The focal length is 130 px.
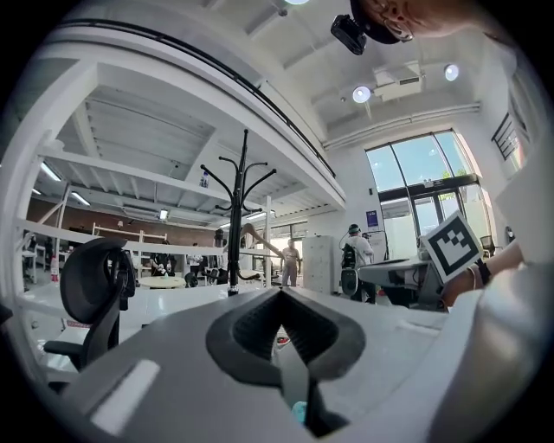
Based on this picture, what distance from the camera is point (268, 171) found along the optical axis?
237.0 cm

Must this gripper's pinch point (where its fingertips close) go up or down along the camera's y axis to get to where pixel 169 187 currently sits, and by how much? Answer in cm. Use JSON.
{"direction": "up", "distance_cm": 28.8}

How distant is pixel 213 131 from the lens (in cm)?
127.5

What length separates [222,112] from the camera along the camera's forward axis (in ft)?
3.082

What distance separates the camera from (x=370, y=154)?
3.490m

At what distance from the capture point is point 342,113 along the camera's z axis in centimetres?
334.7

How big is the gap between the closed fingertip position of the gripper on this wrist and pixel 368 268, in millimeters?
161

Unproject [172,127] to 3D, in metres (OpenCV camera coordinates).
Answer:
(-1.324, -1.187, 1.165)

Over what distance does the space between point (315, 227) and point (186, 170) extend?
12.673 ft

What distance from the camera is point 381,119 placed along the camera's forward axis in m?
2.761

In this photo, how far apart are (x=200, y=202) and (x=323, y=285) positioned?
3722 mm

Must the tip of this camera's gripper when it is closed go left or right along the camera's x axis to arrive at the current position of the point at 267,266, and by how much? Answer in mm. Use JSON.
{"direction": "left", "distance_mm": 109}

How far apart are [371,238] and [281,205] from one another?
283.3 cm

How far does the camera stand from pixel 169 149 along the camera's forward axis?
149.2 centimetres

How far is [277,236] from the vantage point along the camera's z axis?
17.972ft

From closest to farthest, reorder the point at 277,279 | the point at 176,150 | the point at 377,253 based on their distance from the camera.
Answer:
the point at 176,150
the point at 377,253
the point at 277,279

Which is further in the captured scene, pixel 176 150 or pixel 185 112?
pixel 176 150

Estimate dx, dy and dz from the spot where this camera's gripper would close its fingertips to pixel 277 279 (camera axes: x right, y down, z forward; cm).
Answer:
(-2.3, 223.2, 473.9)

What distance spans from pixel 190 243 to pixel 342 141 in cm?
605.6

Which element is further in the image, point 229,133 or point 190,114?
point 229,133

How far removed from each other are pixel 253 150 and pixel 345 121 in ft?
13.415

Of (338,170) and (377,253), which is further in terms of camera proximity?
(338,170)

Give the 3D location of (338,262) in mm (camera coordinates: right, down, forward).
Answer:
(1805, 1235, 3625)

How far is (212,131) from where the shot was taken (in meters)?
1.301

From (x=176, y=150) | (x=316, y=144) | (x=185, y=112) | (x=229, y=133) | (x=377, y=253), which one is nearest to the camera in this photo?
(x=185, y=112)

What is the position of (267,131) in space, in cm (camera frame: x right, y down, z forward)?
(-11.6, -105.4, 135.6)

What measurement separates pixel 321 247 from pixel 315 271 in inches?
28.79
